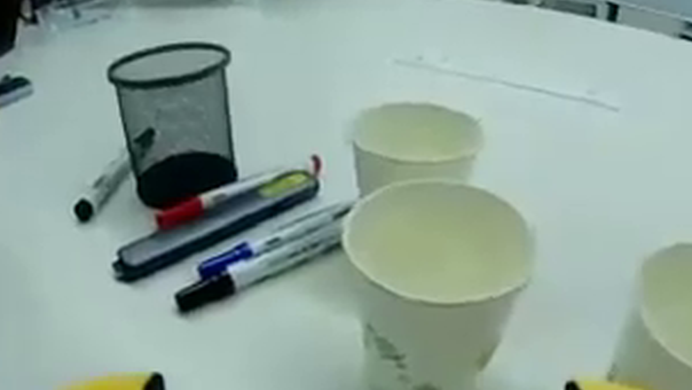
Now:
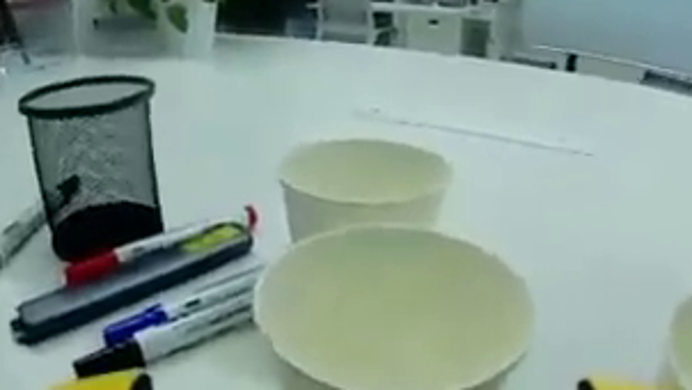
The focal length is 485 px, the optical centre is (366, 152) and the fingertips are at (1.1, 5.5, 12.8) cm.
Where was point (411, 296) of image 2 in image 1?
[452, 236]
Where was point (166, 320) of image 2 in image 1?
[252, 255]
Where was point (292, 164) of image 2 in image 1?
[357, 126]
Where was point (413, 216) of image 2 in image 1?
[455, 172]
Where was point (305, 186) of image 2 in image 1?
[369, 146]
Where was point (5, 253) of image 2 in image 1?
[97, 203]
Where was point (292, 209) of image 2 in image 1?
[359, 167]
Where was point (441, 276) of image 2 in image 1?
[474, 221]
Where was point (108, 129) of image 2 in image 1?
[190, 95]
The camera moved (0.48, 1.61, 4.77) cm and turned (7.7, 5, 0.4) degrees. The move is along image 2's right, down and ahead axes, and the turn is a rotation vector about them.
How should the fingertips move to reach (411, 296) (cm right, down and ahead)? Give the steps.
In image 1: (452, 236)
Lens distortion: small
Without the rotation = (452, 236) rotated by (-7.7, -5, -0.4) degrees = (412, 303)
Shift in y = 303 - 296 = 7 px, too small to triangulate
Depth ≈ 15.2 cm
Right of the camera ≈ 1.5 cm
Down from the camera ≈ 4.7 cm
Offset = (right, down, depth) - fingertips = (1.5, 4.7, 15.2) - (1.1, 5.5, 12.8) = (0.4, -0.8, 2.4) cm
Would the fingertips close on that exact spot? no
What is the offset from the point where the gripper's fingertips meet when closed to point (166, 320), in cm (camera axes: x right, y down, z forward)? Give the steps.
In image 1: (252, 255)
Lens distortion: too large to triangulate
Depth ≈ 20.2 cm
Right of the camera ≈ -9.3 cm
Down from the camera ≈ 7.8 cm
Offset = (right, down, depth) - fingertips = (-9.3, 7.8, 20.2) - (1.1, 5.5, 12.8) = (-10.4, 2.3, 7.4) cm
Would the fingertips close on that exact spot? no
